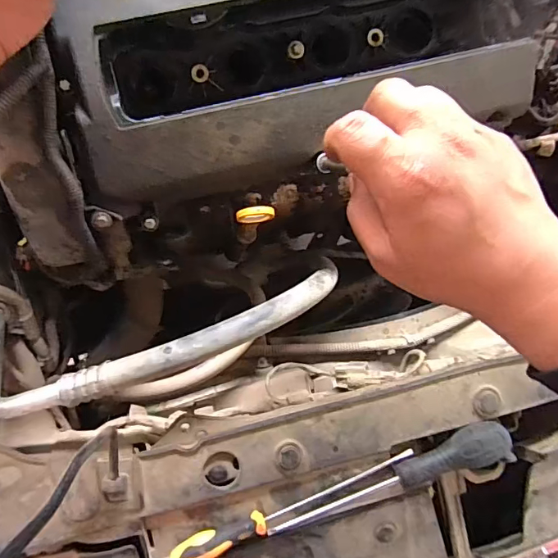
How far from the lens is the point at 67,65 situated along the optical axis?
1.083ft

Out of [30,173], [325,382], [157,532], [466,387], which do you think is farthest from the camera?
[325,382]

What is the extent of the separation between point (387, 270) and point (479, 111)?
0.23 m

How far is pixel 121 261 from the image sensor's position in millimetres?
415

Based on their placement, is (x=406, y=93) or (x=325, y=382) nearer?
(x=406, y=93)

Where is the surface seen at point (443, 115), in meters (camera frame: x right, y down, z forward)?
(0.092, -0.093, 0.269)

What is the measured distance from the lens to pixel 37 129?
12.84 inches

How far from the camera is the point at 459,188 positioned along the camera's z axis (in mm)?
250

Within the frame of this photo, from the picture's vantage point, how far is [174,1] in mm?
331

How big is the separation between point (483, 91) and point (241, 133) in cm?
22.2

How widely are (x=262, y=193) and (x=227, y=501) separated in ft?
1.06

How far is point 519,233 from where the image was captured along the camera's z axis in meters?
0.26

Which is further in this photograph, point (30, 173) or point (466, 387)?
point (466, 387)

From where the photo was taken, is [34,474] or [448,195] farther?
[34,474]

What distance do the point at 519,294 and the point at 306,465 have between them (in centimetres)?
25.0

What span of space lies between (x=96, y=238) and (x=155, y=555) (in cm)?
27.8

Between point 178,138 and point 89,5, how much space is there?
0.373 ft

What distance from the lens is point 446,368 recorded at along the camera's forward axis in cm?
47.6

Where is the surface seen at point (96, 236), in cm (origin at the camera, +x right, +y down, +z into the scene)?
(-15.9, -3.7, 38.8)

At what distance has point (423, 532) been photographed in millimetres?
465

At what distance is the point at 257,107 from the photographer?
1.226ft

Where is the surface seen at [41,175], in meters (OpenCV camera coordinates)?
(-0.188, -0.082, 0.345)

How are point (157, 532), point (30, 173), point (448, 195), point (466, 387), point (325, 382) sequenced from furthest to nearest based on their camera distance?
point (325, 382) → point (466, 387) → point (157, 532) → point (30, 173) → point (448, 195)
